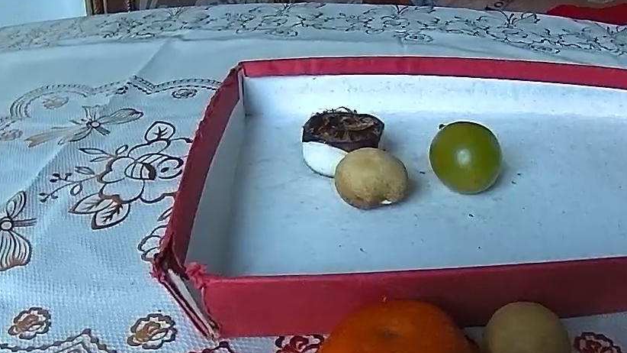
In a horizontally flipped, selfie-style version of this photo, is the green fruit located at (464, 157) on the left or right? left
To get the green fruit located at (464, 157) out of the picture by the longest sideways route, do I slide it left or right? left
